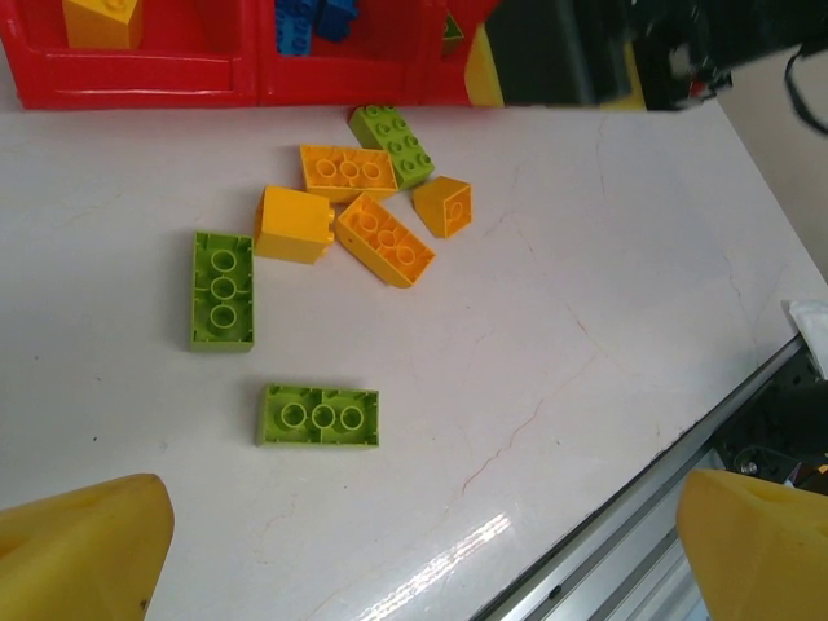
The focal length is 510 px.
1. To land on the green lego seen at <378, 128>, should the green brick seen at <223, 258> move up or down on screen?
up
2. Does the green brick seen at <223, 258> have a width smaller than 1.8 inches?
yes
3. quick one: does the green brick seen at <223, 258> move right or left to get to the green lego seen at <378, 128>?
right
